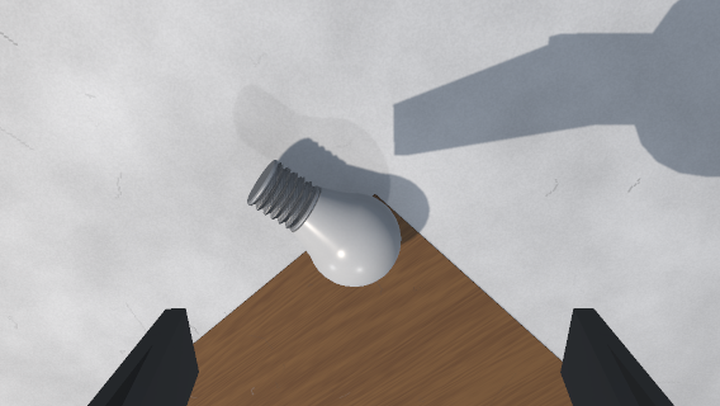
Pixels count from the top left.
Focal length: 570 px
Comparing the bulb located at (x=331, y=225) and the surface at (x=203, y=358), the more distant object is the surface at (x=203, y=358).
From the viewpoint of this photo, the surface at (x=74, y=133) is 18.7cm away.
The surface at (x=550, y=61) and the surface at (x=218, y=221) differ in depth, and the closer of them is the surface at (x=550, y=61).
